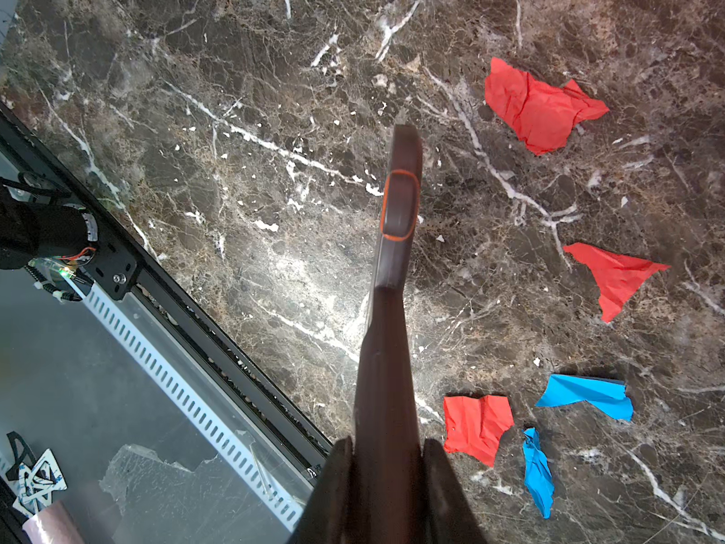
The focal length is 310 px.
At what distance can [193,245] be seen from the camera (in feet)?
1.333

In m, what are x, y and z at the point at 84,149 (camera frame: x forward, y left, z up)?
(0.450, 0.374, 0.155)

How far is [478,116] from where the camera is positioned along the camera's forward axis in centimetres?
29.2

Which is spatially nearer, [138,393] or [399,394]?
[399,394]

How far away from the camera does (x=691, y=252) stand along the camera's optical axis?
9.63 inches

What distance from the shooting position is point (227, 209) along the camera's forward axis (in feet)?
1.270

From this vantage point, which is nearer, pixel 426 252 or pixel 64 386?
pixel 426 252

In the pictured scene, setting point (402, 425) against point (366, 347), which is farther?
point (366, 347)

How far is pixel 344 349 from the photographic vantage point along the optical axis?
352mm

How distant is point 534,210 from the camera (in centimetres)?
28.1

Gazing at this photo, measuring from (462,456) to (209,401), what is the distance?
0.325 meters

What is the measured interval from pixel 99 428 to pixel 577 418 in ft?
2.097

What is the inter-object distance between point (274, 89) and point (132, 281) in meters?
0.304

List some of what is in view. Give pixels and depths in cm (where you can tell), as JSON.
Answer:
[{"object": "counter", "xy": [235, 188], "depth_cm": 38.2}, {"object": "brush", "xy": [397, 212]}]

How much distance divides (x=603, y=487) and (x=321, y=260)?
36.0 centimetres

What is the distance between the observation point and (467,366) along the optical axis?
0.310 metres

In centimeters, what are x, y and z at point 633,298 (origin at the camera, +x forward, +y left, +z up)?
(26.0, -24.8, -2.2)

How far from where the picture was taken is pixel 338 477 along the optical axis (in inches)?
2.96
